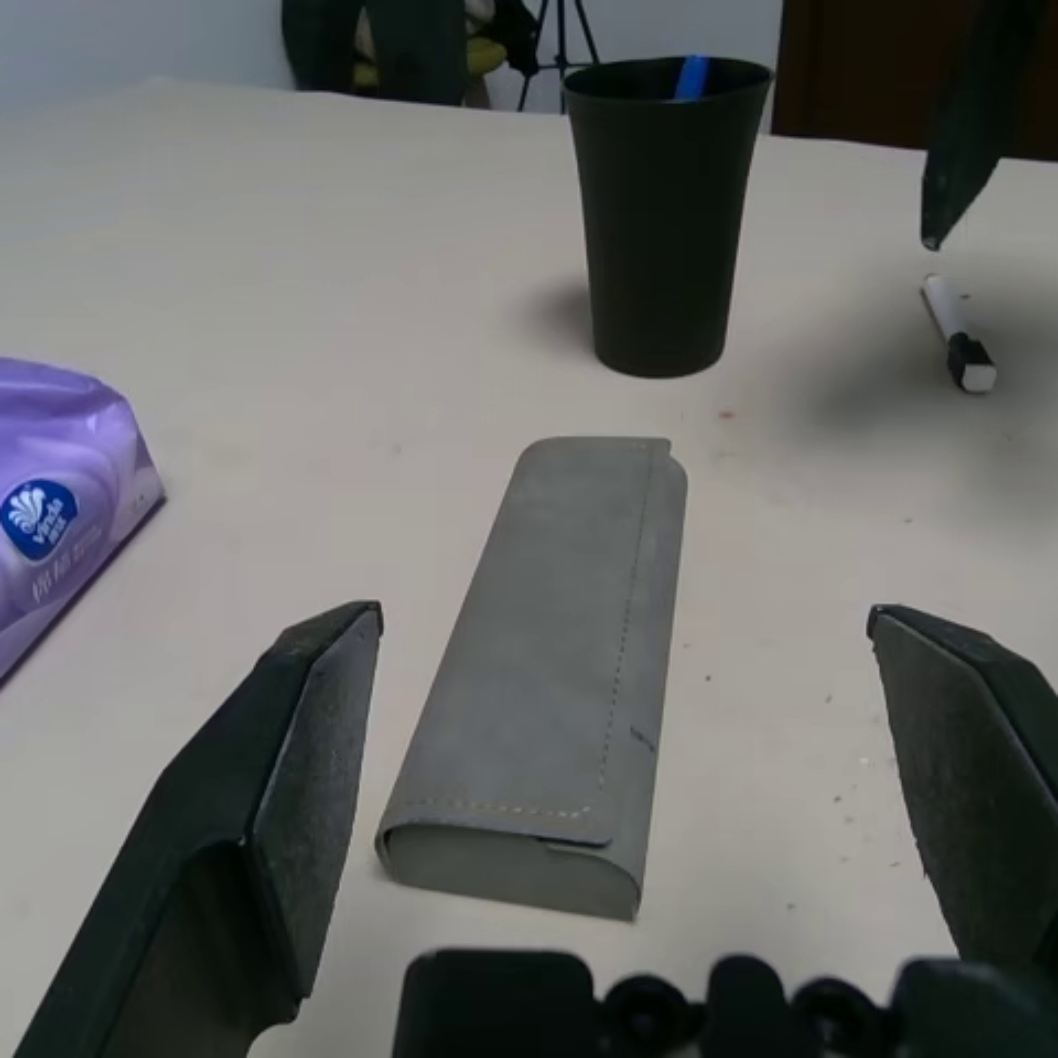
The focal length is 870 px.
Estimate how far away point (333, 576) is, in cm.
28.5
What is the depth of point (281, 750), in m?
0.08
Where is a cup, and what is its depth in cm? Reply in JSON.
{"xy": [662, 159], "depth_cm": 31.3}
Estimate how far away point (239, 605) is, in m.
0.28
